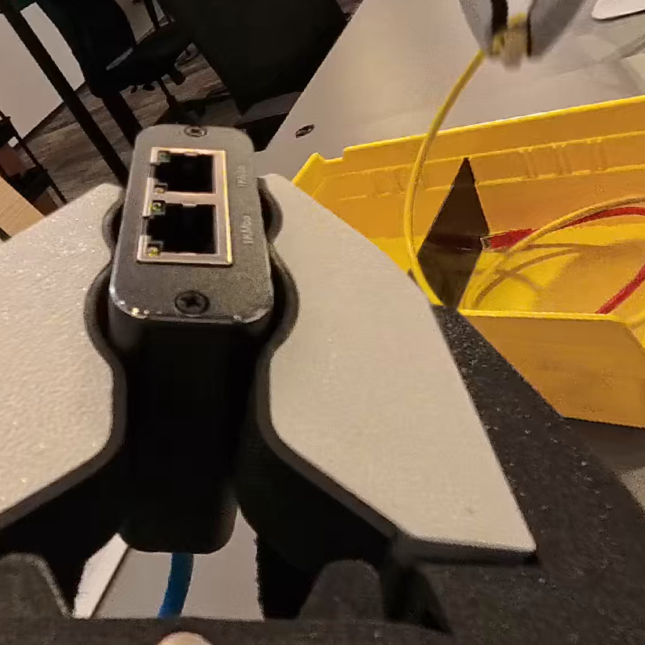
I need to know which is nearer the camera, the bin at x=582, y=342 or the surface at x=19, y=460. The surface at x=19, y=460, it seems.
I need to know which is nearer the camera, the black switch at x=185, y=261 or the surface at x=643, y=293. The black switch at x=185, y=261, it seems.
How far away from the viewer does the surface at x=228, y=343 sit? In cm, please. Estimated at 8.3 cm.
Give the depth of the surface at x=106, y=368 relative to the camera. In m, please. About 0.079 m from the camera.
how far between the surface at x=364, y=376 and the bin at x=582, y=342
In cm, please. ~30.9 cm
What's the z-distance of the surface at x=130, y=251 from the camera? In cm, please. Around 8.5 cm.
